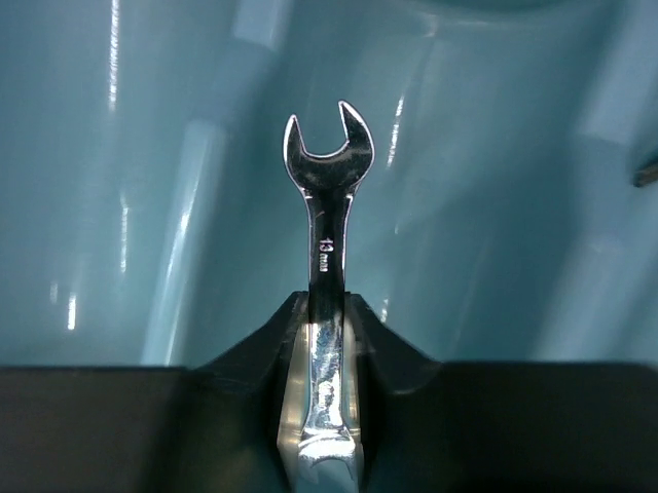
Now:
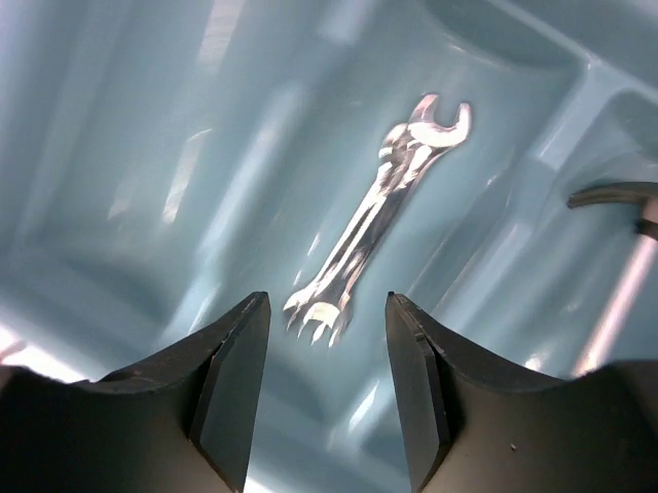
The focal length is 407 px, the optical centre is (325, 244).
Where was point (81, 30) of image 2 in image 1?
out of view
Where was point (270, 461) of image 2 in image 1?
out of view
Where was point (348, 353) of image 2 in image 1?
hidden
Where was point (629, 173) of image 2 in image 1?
out of view
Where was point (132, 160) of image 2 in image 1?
[48, 255]
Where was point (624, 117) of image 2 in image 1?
out of view
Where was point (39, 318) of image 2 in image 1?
out of view
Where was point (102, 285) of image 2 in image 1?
hidden
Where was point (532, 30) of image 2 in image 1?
out of view
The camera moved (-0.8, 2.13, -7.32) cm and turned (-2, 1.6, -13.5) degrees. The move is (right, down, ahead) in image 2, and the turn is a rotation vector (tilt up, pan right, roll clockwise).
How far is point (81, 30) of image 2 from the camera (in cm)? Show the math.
Same point in image 1: out of view, so can't triangulate
Depth by eye: about 20.4 cm
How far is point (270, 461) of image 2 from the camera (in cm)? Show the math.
Same point in image 1: out of view, so can't triangulate
Depth by eye: about 22.9 cm
